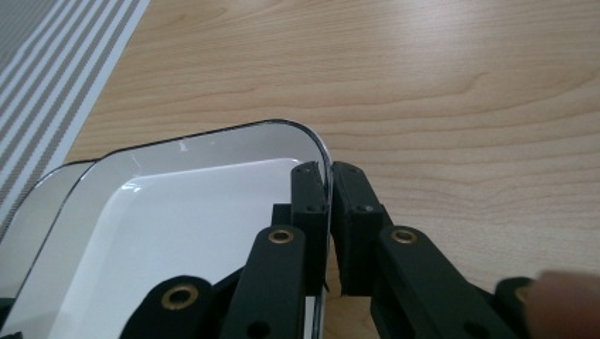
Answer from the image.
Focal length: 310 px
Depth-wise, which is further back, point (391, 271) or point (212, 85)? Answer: point (212, 85)
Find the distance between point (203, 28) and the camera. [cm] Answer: 25.4
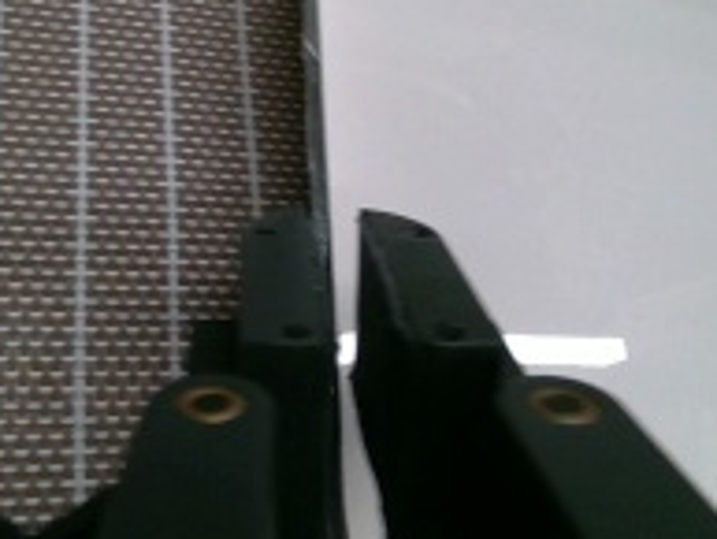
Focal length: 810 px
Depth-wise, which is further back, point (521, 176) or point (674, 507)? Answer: point (521, 176)
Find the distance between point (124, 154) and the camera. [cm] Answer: 11.4
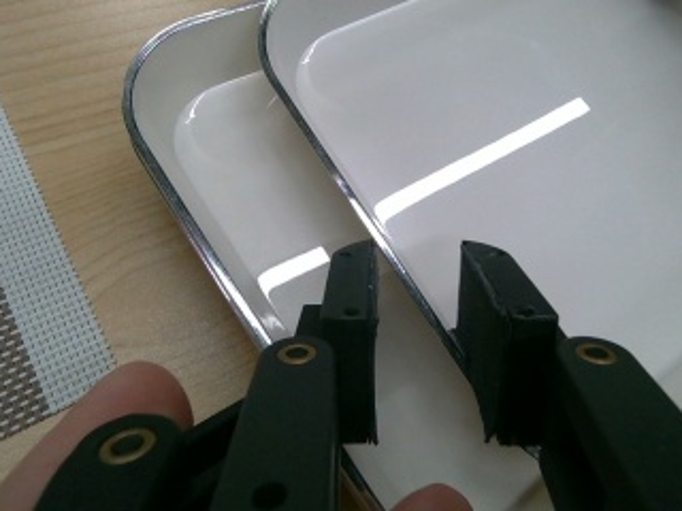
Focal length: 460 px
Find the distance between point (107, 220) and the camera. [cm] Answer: 12.2
